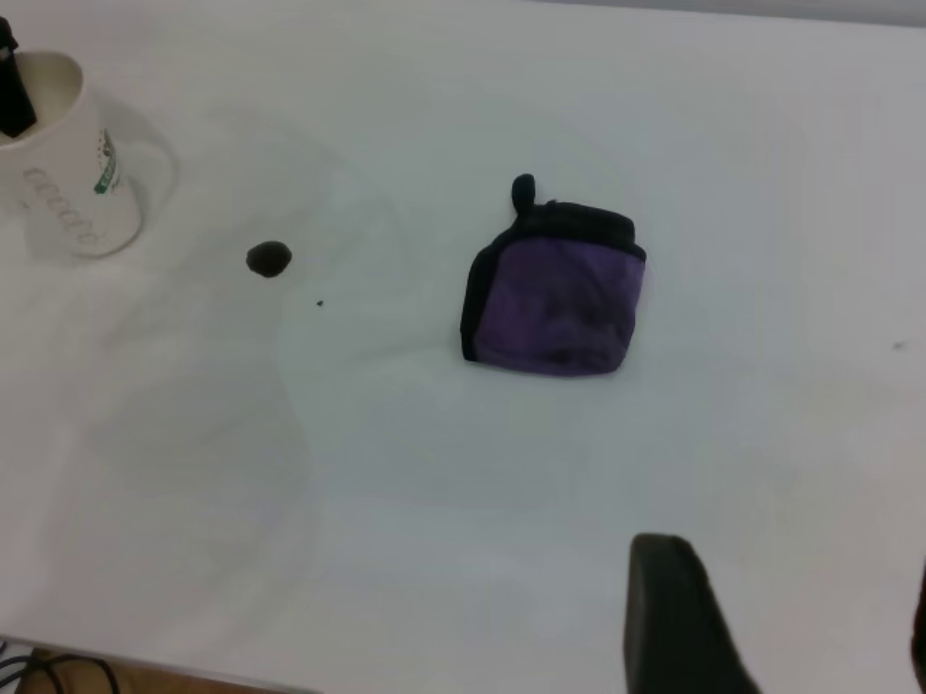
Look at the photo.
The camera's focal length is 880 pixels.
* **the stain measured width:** 1.2 inches
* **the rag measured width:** 4.4 inches
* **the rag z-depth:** 22.0 inches
